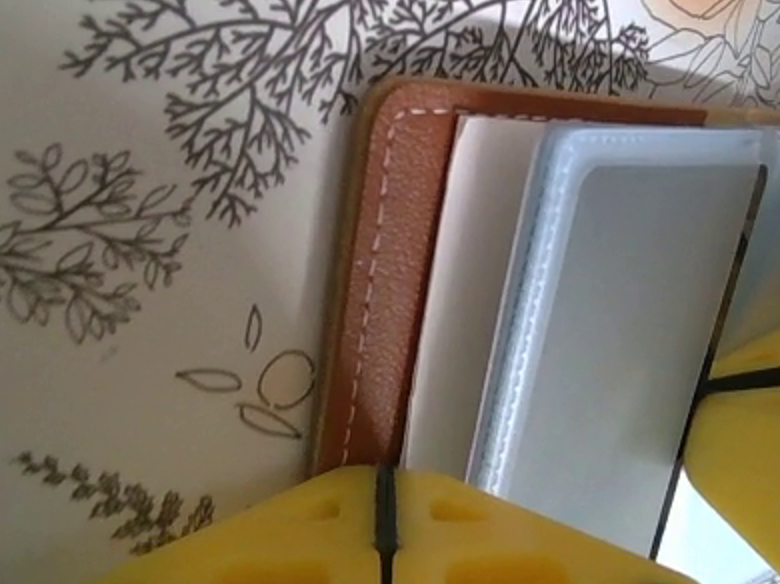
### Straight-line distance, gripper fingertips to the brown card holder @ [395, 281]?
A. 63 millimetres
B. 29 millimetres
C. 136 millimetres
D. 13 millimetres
B

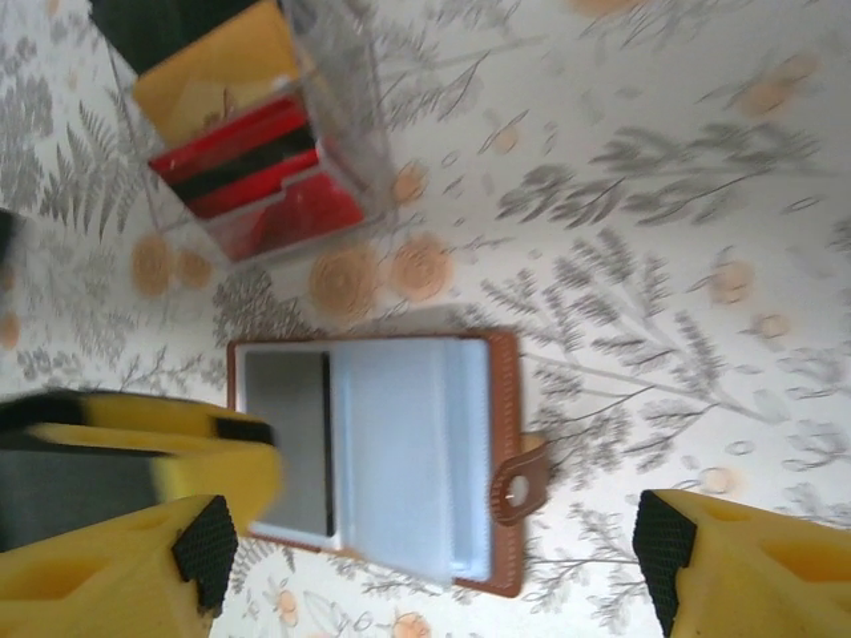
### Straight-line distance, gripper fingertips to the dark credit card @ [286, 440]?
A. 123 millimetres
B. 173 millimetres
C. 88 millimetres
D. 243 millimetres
B

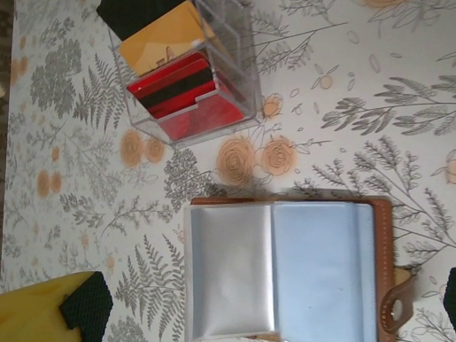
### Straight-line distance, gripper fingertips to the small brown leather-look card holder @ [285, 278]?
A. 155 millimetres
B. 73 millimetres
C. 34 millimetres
A

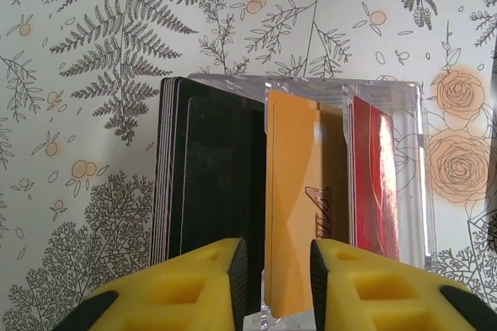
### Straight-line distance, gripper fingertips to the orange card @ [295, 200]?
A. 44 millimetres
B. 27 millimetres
A

